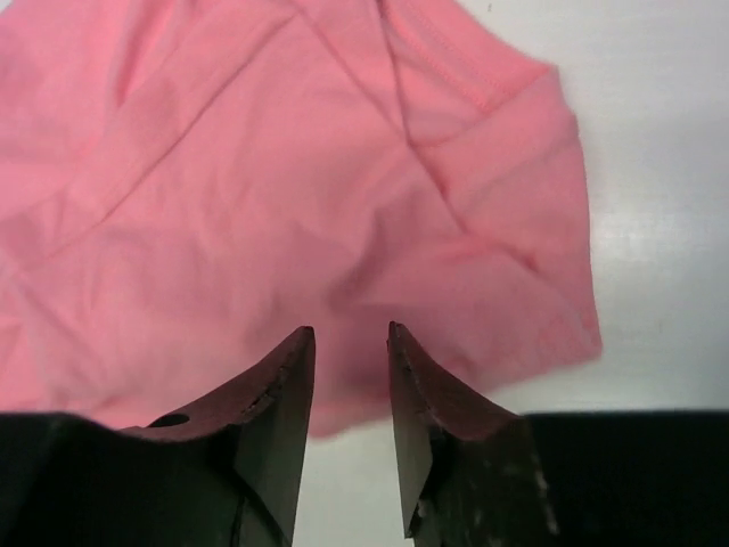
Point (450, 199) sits 167 mm from the camera.
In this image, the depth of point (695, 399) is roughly 159 mm.
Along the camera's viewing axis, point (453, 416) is 76 mm out.
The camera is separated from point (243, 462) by 66 mm.
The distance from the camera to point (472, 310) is 166 mm.
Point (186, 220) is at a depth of 191 mm.
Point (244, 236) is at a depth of 186 mm.
